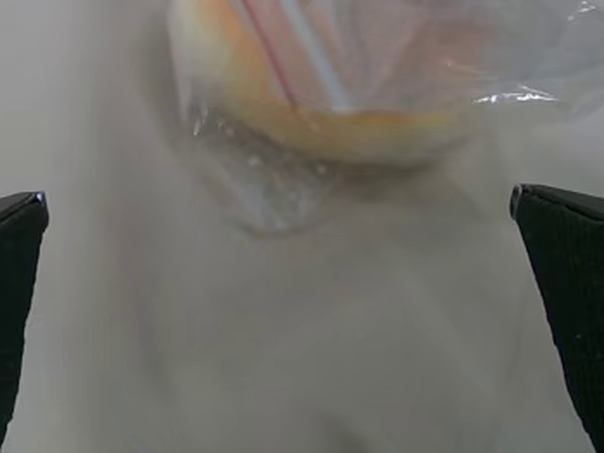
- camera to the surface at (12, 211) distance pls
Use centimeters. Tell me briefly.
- In this image, the depth of the surface at (12, 211) is roughly 8.9 cm.
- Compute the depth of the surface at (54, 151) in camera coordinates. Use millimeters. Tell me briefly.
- The surface at (54, 151) sits 183 mm from the camera.
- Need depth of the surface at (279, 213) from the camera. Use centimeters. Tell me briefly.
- The surface at (279, 213) has a depth from the camera of 17.6 cm.
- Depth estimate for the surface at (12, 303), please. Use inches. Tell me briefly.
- The surface at (12, 303) sits 3.3 in from the camera.
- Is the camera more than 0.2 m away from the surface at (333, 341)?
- No.
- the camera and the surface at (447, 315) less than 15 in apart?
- Yes.
